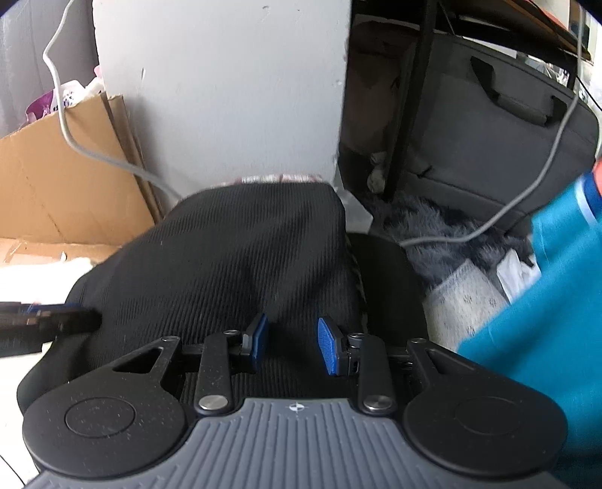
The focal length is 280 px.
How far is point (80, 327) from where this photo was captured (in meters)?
0.145

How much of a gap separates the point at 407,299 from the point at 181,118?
0.837 feet

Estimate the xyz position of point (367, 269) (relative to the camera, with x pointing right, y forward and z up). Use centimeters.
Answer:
(5.8, 22.7, -1.2)

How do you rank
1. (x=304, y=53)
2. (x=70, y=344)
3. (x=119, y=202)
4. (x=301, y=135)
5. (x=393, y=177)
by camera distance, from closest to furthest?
(x=70, y=344) < (x=304, y=53) < (x=301, y=135) < (x=119, y=202) < (x=393, y=177)

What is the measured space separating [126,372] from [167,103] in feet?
0.748

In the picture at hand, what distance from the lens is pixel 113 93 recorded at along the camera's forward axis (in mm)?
189

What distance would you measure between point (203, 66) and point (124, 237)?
0.799 ft

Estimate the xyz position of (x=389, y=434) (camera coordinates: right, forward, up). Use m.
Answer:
(0.019, 0.046, -0.036)

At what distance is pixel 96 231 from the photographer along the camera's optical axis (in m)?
0.319

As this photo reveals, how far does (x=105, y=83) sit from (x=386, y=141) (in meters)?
0.430

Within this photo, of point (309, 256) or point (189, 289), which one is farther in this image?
point (309, 256)

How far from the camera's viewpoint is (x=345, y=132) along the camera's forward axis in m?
0.475

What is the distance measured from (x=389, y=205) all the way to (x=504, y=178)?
20.5cm

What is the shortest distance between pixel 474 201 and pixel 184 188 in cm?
42.2

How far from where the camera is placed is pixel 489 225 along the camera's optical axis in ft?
1.222

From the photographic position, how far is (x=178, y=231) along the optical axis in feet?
0.651

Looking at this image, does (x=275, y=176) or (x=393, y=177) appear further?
(x=393, y=177)

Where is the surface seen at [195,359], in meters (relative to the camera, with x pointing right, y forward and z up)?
(-0.034, 0.085, -0.035)

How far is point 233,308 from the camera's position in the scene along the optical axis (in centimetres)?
15.9

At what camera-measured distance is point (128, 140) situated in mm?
214

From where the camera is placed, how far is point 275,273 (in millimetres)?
176

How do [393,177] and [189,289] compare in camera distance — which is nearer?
[189,289]

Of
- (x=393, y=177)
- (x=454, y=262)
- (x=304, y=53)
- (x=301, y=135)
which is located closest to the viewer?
(x=304, y=53)
